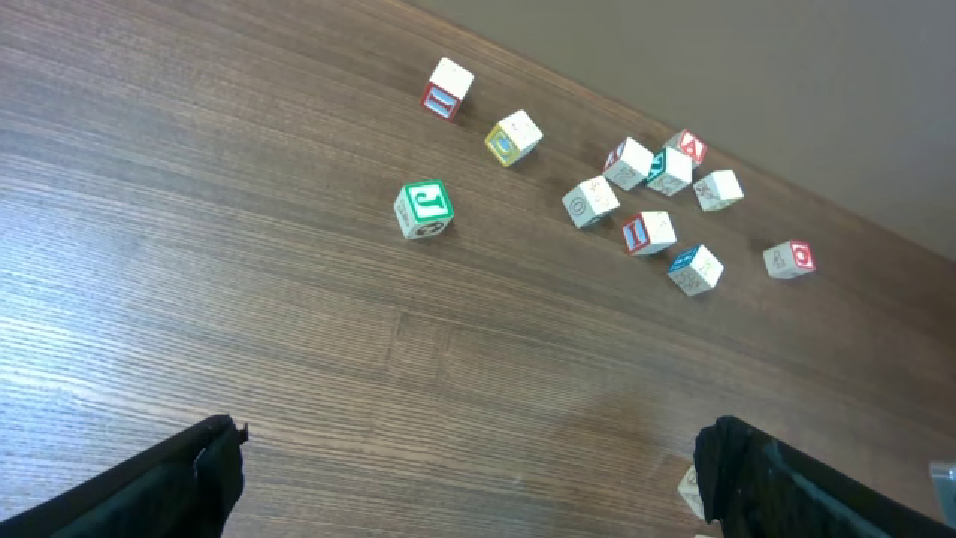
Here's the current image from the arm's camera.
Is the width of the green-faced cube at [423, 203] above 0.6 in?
yes
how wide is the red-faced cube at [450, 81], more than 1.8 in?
no
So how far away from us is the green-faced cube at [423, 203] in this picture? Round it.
13 in
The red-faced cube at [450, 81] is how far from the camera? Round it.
15 in
